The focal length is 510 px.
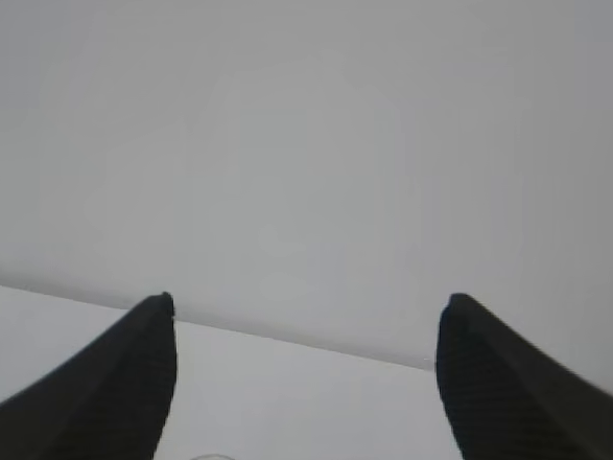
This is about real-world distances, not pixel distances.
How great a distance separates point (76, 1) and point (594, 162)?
44.2cm

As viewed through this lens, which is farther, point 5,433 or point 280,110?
point 280,110

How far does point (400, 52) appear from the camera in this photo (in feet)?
1.304

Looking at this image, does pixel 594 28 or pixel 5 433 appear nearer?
pixel 5 433

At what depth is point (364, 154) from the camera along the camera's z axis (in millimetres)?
444

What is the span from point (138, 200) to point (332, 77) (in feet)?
0.748

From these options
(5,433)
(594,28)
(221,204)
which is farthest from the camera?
(221,204)

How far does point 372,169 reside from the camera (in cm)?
45.1

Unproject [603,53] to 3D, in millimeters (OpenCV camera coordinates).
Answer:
(220, -130, 376)

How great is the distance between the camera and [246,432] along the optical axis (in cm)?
44.3

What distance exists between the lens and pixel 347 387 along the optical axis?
50.4cm

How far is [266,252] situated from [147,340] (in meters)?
0.413

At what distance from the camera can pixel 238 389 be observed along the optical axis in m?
0.484

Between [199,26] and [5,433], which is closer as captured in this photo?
[5,433]

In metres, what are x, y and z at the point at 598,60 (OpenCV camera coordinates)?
(0.218, -0.127, 0.378)

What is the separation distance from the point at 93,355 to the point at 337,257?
1.376 feet

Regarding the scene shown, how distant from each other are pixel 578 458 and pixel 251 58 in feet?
1.305

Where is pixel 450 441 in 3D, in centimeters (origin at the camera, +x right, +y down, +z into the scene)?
(12.7, 18.5, 46.2)

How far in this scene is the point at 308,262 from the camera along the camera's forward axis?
511 millimetres

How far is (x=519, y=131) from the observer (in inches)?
16.25

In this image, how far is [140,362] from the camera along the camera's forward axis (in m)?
0.096

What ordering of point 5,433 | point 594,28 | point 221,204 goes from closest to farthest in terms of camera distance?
point 5,433 → point 594,28 → point 221,204
